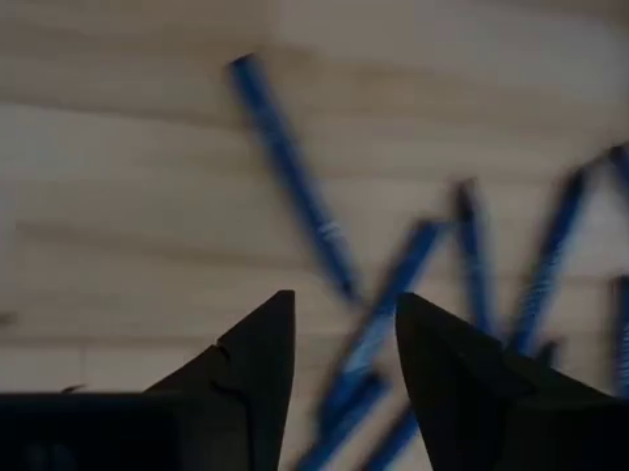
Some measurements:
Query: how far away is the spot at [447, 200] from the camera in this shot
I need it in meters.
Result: ~0.146 m.
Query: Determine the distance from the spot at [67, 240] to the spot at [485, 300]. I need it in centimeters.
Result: ~14.3 cm.
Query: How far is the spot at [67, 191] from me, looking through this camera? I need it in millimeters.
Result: ~118 mm.
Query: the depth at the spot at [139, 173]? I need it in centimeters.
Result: ~12.1 cm.
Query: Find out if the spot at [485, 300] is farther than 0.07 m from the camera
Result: Yes.
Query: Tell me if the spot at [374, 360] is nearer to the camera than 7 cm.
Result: No.
